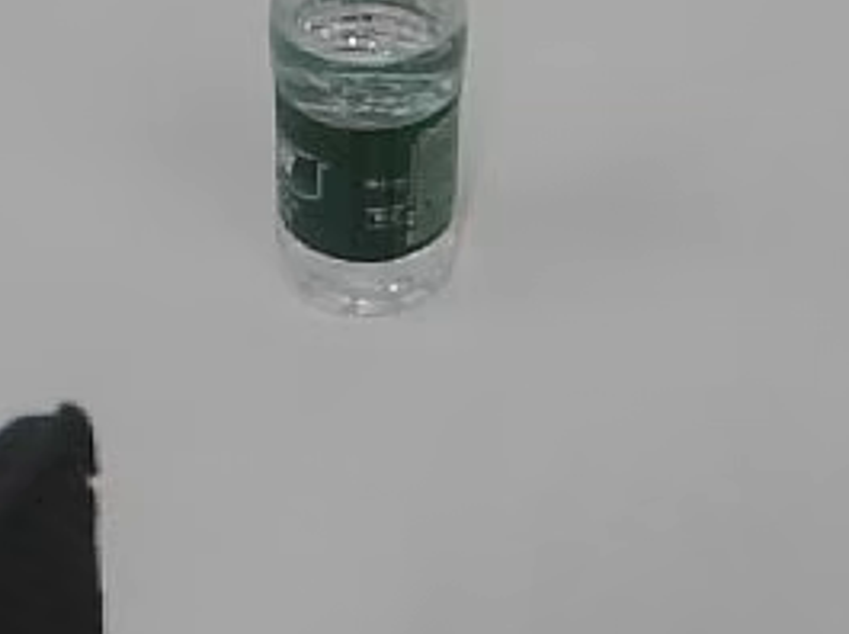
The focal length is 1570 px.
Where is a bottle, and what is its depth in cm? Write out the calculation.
Position in the image: (360, 65)
Edge pixels: (270, 49), (466, 49)
Size in pixels = 466 - 270 = 196 px
Real size ≈ 5.8 cm
Distance from the camera = focal length * real size / size in pixels = 1570 * 5.8 / 196 = 46.5 cm
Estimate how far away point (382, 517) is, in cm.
44.8
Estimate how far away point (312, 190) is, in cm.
48.3
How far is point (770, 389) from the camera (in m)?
0.496
